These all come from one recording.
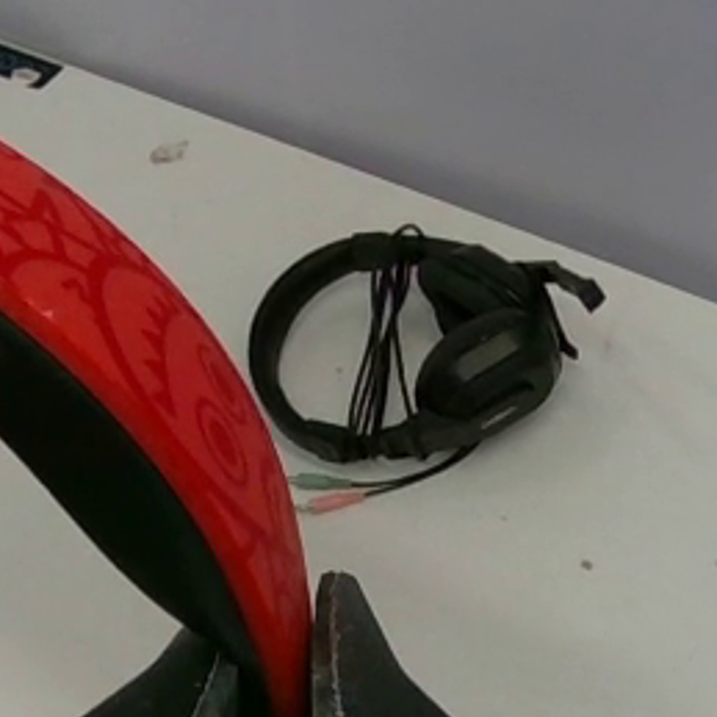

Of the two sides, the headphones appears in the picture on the right.
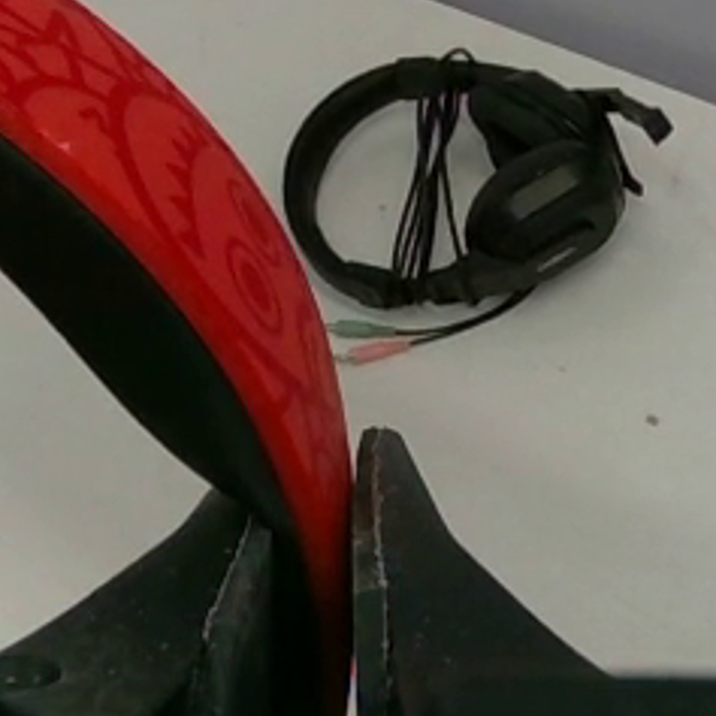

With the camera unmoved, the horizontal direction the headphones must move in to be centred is left.
